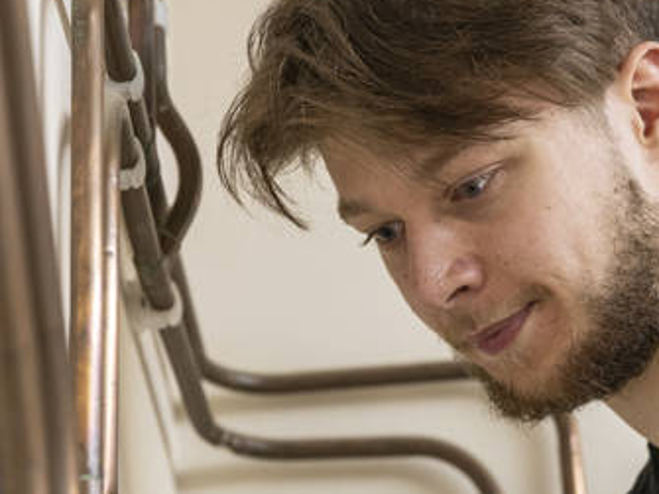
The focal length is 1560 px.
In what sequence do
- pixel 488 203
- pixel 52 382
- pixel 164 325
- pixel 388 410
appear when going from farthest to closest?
pixel 388 410
pixel 164 325
pixel 488 203
pixel 52 382

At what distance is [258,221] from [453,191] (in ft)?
1.95

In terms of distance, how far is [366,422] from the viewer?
156 cm

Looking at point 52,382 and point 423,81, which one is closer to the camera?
point 52,382

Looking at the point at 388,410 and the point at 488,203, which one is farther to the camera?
the point at 388,410

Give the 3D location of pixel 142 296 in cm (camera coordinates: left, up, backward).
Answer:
(15, -4, -128)

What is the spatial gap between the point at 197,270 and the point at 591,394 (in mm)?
607

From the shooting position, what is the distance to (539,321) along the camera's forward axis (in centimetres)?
109

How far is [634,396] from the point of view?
1168 mm

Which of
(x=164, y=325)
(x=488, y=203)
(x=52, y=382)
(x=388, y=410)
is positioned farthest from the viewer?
(x=388, y=410)

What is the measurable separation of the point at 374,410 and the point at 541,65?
1.85ft

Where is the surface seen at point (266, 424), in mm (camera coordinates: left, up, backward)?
(63, -178, -1564)

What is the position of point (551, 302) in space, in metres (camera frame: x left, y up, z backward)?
(-0.15, -0.04, -1.09)

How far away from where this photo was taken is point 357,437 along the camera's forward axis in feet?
5.00

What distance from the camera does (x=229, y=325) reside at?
1610mm

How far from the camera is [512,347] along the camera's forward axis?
3.64 feet

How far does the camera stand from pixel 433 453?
150 cm

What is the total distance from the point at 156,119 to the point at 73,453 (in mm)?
618

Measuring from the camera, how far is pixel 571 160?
108cm

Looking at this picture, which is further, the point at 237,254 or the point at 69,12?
the point at 237,254

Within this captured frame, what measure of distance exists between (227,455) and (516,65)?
611 mm

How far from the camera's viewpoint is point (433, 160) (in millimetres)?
1063

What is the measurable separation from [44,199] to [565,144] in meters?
0.51
